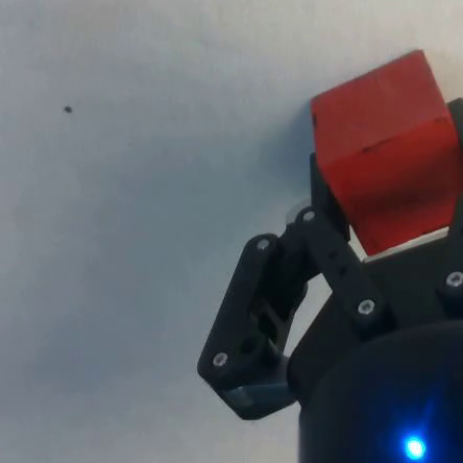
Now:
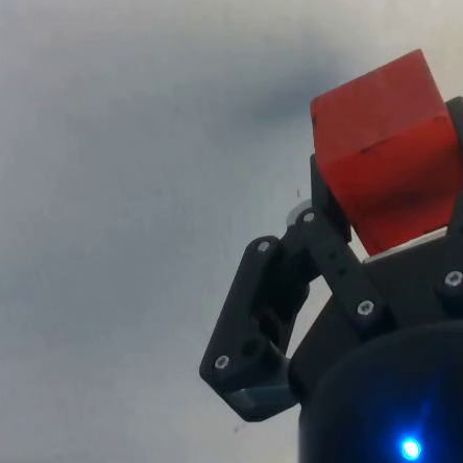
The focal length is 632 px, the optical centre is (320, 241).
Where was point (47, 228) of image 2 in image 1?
[93, 393]
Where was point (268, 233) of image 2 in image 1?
hidden
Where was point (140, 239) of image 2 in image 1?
[188, 401]
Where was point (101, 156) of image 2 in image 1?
[160, 331]
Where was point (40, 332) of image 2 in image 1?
out of view
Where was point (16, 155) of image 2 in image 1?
[71, 331]
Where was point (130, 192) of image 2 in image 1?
[185, 361]
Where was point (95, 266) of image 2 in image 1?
[138, 425]
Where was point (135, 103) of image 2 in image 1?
[202, 285]
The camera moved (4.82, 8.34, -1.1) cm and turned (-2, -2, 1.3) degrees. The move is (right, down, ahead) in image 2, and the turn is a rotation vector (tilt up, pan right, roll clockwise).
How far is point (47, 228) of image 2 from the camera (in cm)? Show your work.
In image 1: (93, 393)
Lens distortion: small
With the camera's turn undone = (93, 393) rotated by (2, 2, -1.3) degrees = (122, 373)
Disparity in y = 373 - 228 = 145 px
Pixels from centre = 373 - 241 = 132 px
Depth = (focal length × move down - pixels from centre × move ahead) / disparity = (632 × 8.34 - 132 × (-1.1)) / 145 = (5270.88 - (-145.2)) / 145 = 5416.08 / 145 = 37.4 cm
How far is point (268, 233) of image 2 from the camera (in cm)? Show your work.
In image 1: hidden, so can't triangulate
Depth by eye ≈ 39.5 cm
